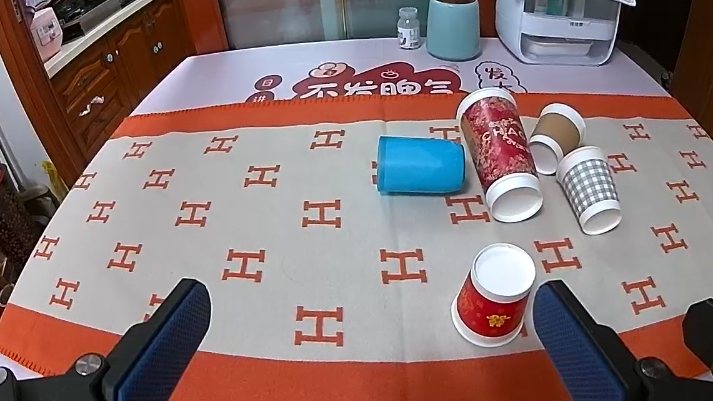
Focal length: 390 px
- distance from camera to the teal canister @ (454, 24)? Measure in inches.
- The teal canister @ (454, 24) sits about 27.9 in away.
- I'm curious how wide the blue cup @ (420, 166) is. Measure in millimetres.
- About 67 mm across.
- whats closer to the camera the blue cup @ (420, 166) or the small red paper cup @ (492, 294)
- Going with the small red paper cup.
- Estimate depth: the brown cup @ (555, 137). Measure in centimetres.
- I'd estimate 46.0 cm.
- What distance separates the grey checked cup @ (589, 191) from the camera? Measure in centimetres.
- I'd say 38.5 cm.
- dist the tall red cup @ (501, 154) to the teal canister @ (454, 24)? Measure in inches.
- Roughly 15.7 in in a straight line.
